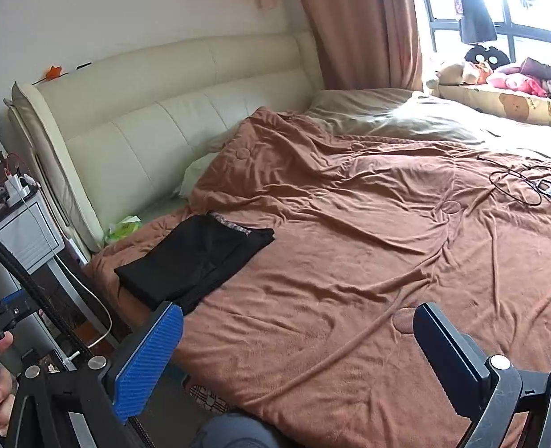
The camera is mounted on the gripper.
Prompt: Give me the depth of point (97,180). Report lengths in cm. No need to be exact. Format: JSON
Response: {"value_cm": 88}

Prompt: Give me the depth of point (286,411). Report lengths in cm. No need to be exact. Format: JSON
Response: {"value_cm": 26}

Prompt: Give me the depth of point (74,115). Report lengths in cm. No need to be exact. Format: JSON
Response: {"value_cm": 81}

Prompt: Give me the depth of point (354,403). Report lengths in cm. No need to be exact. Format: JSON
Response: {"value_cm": 25}

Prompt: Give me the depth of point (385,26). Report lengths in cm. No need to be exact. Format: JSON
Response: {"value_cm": 122}

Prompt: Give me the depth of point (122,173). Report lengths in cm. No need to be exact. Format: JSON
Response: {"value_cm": 96}

